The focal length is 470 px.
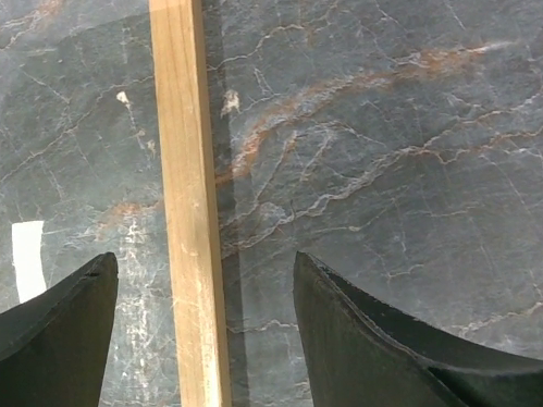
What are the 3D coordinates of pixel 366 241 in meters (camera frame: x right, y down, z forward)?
(0.036, 0.014, 0.187)

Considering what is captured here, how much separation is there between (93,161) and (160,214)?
1.55 inches

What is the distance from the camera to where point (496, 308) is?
182mm

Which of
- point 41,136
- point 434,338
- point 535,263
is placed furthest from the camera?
point 41,136

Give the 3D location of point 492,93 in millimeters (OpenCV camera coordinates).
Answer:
(78, -39, 179)

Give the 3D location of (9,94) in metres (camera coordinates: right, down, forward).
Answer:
(-0.122, -0.051, 0.205)

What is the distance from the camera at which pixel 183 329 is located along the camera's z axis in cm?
19.8

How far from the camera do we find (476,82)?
179 millimetres

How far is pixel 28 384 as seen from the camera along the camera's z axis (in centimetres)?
7.3

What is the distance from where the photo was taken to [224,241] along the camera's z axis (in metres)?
0.195

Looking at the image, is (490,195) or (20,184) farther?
(20,184)

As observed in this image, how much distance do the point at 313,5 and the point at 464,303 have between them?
12.6cm

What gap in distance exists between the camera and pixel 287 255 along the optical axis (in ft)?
0.628

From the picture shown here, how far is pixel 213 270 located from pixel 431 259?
83 millimetres

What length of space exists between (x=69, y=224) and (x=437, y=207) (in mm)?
154

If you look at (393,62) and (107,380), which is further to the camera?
(107,380)

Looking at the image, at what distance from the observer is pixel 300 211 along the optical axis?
0.190m

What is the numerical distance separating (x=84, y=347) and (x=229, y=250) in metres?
0.095

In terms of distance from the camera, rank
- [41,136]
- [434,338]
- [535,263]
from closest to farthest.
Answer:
[434,338] < [535,263] < [41,136]

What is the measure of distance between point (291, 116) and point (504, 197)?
3.24 inches

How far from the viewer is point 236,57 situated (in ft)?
0.624

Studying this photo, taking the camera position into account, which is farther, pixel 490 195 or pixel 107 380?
pixel 107 380

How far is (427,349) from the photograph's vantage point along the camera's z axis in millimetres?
77
